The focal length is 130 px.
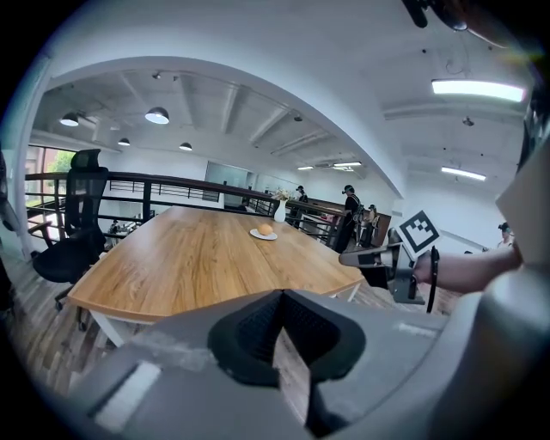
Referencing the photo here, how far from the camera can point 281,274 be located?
1.310 ft

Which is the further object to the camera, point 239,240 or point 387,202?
point 387,202

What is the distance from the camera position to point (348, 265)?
216mm

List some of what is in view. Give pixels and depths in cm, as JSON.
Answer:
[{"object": "food", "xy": [265, 229], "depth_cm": 69.1}]

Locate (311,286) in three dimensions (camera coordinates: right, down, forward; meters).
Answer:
(0.107, 0.199, 0.367)

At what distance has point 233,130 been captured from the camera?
4.787m

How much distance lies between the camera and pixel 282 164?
6112 mm

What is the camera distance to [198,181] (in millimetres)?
1012

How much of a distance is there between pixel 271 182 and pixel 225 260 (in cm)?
592.3

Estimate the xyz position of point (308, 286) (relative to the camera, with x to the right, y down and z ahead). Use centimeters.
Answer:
(9.8, 19.7, 36.4)

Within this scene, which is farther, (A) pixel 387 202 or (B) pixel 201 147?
(B) pixel 201 147

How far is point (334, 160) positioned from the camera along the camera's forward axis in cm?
456.4

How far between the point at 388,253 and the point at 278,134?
538.9 centimetres

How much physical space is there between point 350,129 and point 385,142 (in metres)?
1.577

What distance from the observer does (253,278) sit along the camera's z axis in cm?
35.1

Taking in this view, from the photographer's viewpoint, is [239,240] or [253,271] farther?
[239,240]

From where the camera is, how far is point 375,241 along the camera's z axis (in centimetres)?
408.7

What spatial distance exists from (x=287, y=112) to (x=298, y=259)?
395.9 cm
